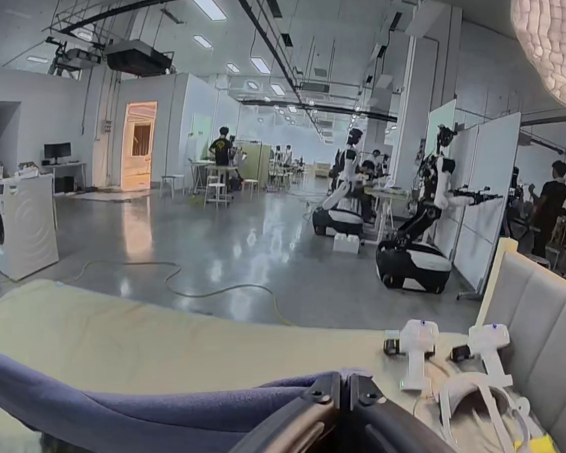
What's the distance between pixel <353, 281> and pixel <370, 39>? I need it in m. Leave out the unit. 6.34
Q: distance between pixel <530, 357> and pixel <399, 266>? I need it in m. Leave out the unit. 1.82
Pixel <197, 140> — depth? I need it in m. Leave out the unit. 7.01
